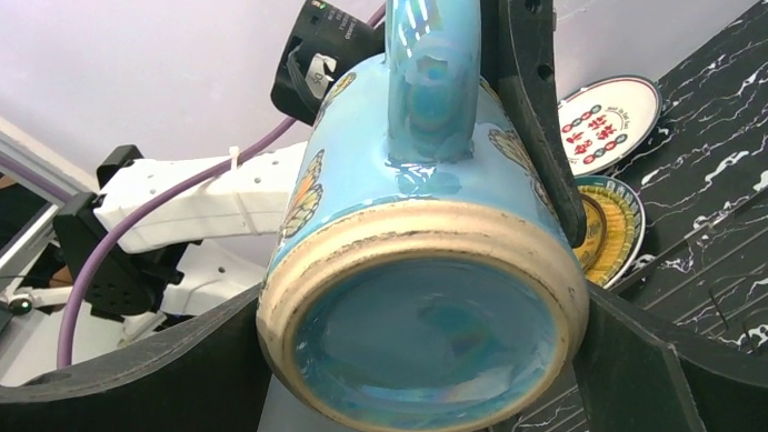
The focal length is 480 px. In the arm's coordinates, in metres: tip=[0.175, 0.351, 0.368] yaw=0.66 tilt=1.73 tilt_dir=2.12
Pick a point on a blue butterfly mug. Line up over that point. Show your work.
Blue butterfly mug: at (421, 314)
Spot straight below the gripper: (424, 287)
Offset right in the image ≈ 0.014 m
Offset up in the image ≈ -0.032 m
Image right, in the arm's axes = (cos(yaw), sin(yaw)) = (cos(0.66), sin(0.66)) = (0.790, 0.613)
Image up, in the arm's axes = (-sin(yaw), cos(yaw)) = (-0.613, 0.790)
Move = offset right × image right + offset up × image up = 0.014 × (0.790, 0.613) + (-0.032) × (-0.613, 0.790) = (0.031, -0.017) m
Goal = tip + move = (0.175, 0.351) + (0.031, -0.017) = (0.206, 0.334) m
Distance to move = √(0.031² + (-0.017)²) = 0.035 m
Already lined up (within 0.02 m)? 0.035 ≥ 0.02, so no
